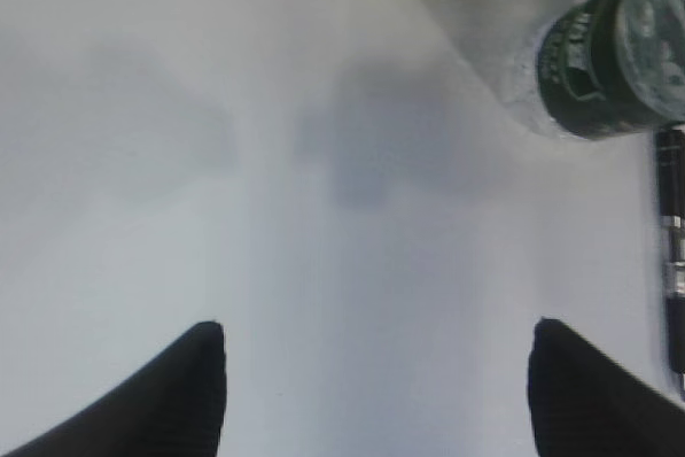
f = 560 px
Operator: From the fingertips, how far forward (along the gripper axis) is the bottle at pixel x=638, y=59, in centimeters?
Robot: approx. 8 cm
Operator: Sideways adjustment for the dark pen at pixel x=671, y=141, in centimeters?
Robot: right: 15 cm
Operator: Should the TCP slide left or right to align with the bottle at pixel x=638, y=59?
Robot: right
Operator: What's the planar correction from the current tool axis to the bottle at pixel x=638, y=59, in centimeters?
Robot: right: 8 cm, up: 5 cm
